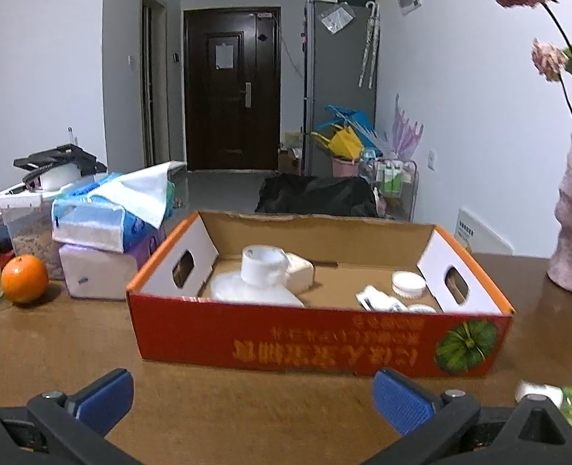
Query: Which one is deeper in the image, the spot at pixel <483, 141> or the spot at pixel <2, 46>?
Result: The spot at pixel <2, 46> is deeper.
Query: Identify whichever of the spot at pixel <139, 167> and the spot at pixel <552, 303> lies farther from the camera.
Result: The spot at pixel <139, 167> is farther.
Query: In the actual world, the spot at pixel <443, 28> is how far from the spot at pixel <483, 141>? Answer in feet.
Result: About 2.2 ft, straight-line.
Query: Depth reading at the spot at pixel <104, 42>? Answer in feet.
Result: 7.2 ft.
Query: How far into the scene is the spot at pixel <443, 28>, counting from the camera? Answer in feet.
Result: Maybe 4.9 ft.
